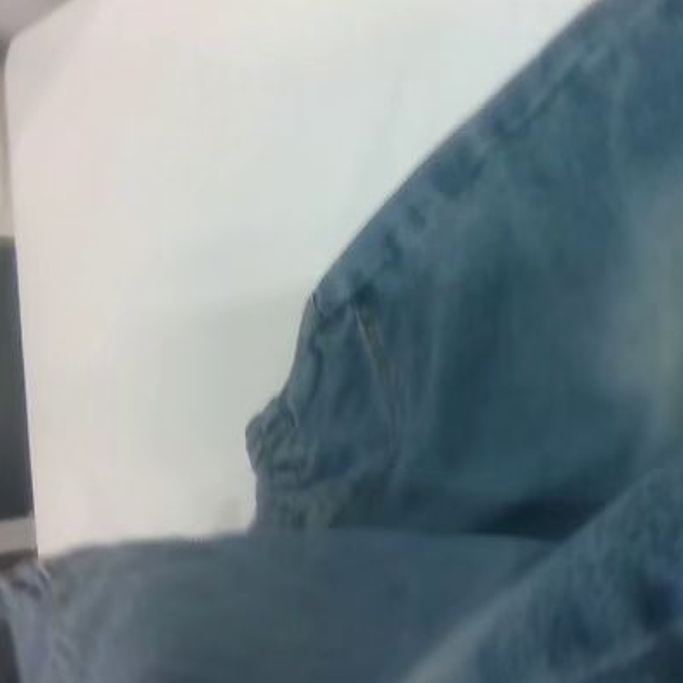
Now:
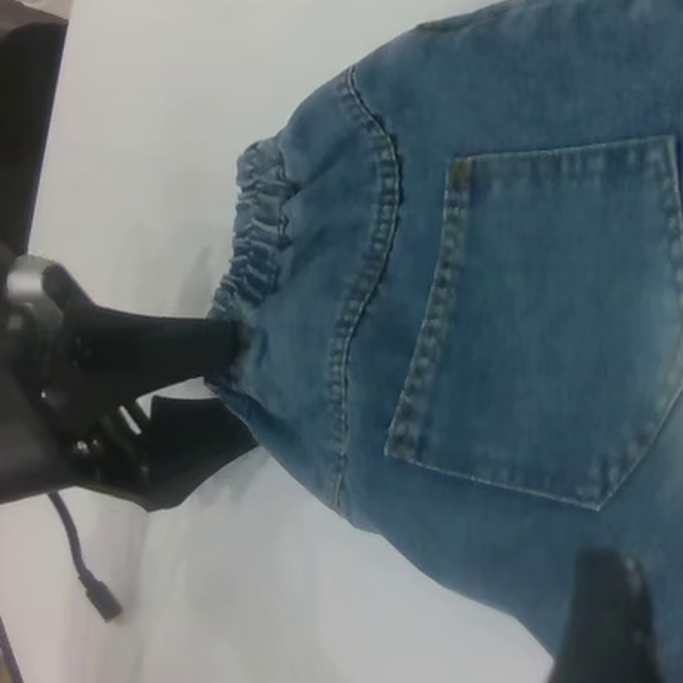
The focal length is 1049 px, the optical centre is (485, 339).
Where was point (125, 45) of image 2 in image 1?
[70, 251]
